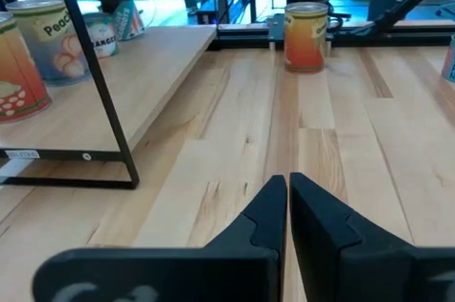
I need the width of the orange can at (306, 16). Answer: Approximately 6.3cm.
Estimate the physical length of the orange can at (306, 16) from the picture. Answer: Approximately 10.7cm.
Give me the range from the camera to the orange can at (306, 16). Answer: Approximately 45.8cm.
